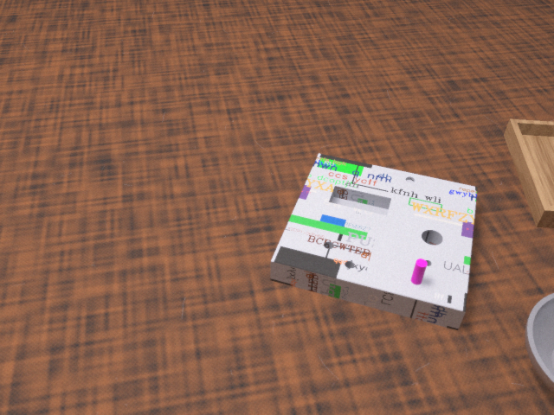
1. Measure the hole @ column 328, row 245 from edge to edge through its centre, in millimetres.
7 mm
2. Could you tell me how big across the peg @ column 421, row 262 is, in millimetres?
7 mm
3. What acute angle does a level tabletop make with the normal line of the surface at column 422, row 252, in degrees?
90°
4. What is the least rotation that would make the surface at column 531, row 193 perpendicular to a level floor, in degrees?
0°
